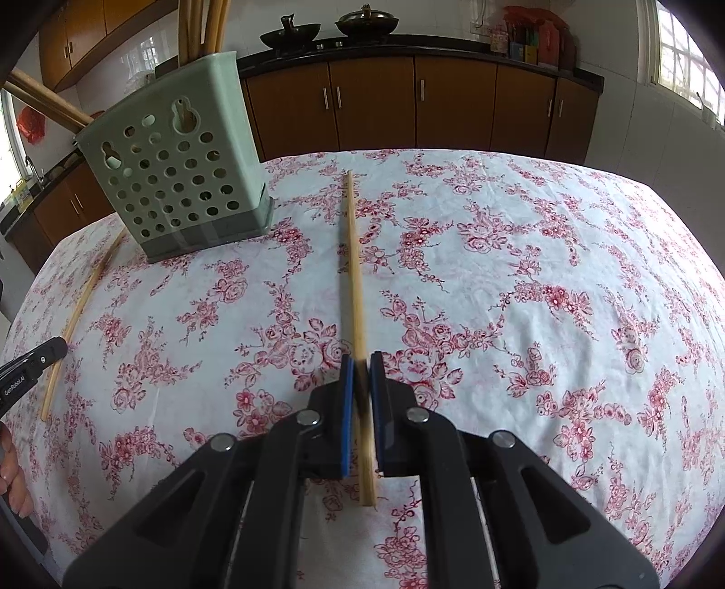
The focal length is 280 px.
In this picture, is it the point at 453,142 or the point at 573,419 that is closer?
the point at 573,419

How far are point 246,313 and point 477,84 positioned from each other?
1.382 metres

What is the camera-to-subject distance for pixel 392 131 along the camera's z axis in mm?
1131

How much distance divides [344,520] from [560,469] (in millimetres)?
96

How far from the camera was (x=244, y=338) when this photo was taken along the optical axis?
0.464 ft

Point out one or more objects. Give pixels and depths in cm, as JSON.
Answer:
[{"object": "holder", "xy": [181, 172], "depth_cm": 14.6}]

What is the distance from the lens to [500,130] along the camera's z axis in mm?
1099

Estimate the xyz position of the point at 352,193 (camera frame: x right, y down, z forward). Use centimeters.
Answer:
(-0.8, -8.6, 22.5)

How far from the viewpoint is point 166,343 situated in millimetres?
141

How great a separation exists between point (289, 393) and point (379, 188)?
184mm

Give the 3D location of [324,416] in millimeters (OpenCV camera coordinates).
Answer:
(-11, 36, 78)

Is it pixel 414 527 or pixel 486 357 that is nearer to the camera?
pixel 414 527

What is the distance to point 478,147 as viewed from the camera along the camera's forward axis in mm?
1188

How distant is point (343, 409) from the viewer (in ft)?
0.267

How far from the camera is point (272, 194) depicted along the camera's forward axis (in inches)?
9.46

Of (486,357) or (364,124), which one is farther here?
(364,124)

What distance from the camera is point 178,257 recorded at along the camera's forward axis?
0.197 meters

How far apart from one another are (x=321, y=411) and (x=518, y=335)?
108 millimetres
